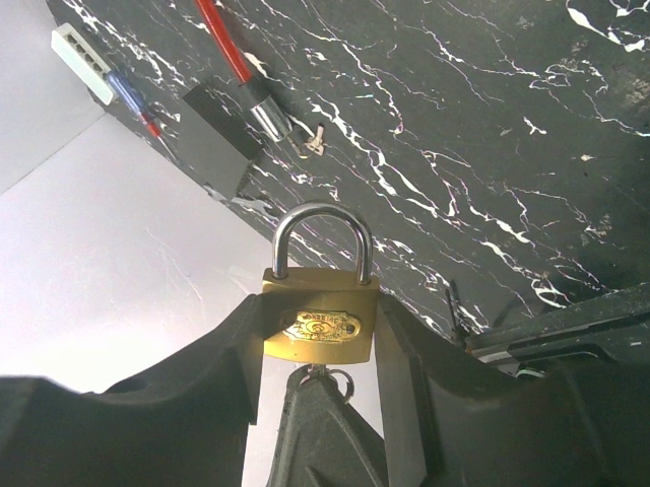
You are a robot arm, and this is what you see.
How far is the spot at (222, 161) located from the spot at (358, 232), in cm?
44.5
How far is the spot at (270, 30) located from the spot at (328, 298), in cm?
28.4
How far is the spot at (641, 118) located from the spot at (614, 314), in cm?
18.2
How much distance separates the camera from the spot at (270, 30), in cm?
34.8
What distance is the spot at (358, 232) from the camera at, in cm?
13.0
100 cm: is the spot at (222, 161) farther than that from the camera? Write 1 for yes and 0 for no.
0
